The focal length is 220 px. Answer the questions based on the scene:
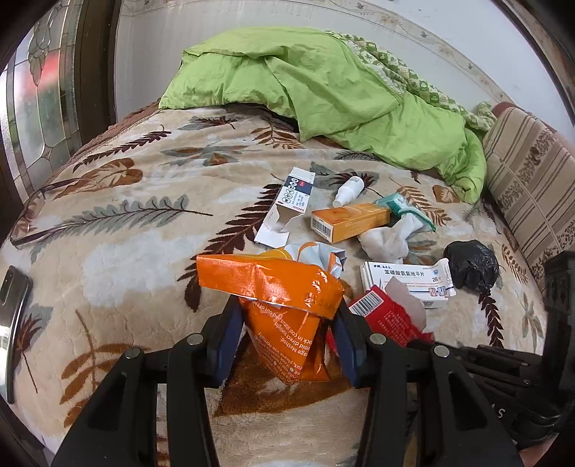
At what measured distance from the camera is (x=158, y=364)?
62mm

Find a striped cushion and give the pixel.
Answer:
[532,187]

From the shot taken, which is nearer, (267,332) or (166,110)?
(267,332)

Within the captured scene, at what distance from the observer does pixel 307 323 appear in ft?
0.287

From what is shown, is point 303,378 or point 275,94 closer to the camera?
point 303,378

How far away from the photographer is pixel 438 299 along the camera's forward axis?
0.203 metres

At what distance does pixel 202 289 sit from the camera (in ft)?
0.589

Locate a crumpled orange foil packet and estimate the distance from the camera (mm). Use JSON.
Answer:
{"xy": [277, 291], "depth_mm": 85}

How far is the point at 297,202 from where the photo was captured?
0.815 ft

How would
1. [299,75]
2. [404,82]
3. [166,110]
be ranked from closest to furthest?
1. [299,75]
2. [166,110]
3. [404,82]

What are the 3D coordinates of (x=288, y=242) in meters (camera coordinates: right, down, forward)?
(0.001, 0.004, 0.248)

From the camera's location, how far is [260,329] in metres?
0.097

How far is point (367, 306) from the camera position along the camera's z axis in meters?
0.172

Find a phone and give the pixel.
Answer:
(11, 323)

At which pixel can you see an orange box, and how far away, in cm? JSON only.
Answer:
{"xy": [349, 221], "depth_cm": 24.3}

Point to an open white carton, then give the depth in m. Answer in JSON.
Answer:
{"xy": [288, 201], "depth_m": 0.245}

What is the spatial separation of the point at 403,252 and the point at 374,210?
6.7cm

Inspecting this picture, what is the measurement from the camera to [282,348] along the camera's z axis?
3.62 inches

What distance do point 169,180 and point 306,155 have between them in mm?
267

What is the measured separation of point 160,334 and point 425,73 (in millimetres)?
1140

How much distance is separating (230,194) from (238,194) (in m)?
0.011

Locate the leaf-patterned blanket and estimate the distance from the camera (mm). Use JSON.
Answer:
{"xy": [126, 259], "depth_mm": 177}

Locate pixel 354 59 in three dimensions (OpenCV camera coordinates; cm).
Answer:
(19.3, -51.8, 45.5)
